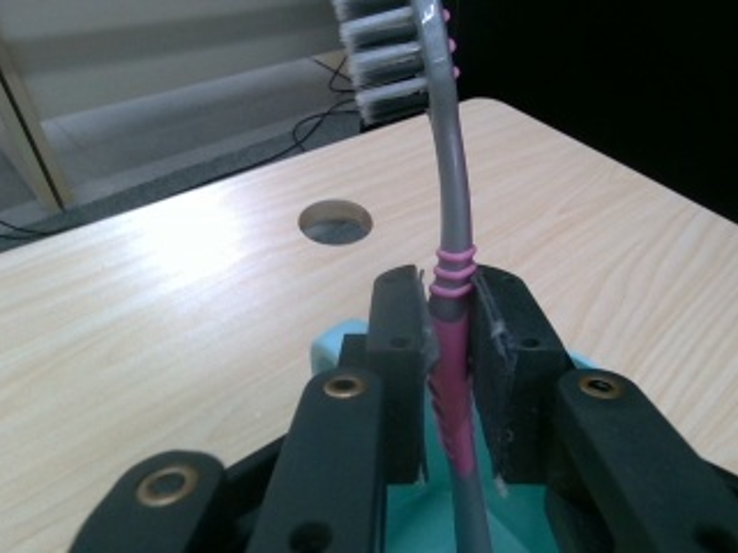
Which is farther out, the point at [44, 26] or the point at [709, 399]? the point at [44, 26]
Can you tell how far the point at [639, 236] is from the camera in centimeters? 35.0cm
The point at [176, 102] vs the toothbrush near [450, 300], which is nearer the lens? the toothbrush near [450, 300]
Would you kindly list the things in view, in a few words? Toothbrush, black gripper, teal object, wooden table, black cables
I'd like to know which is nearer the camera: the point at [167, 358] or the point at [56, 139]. the point at [167, 358]
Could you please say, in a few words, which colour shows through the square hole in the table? The hole is round; grey shows through.
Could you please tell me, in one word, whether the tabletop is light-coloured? Yes
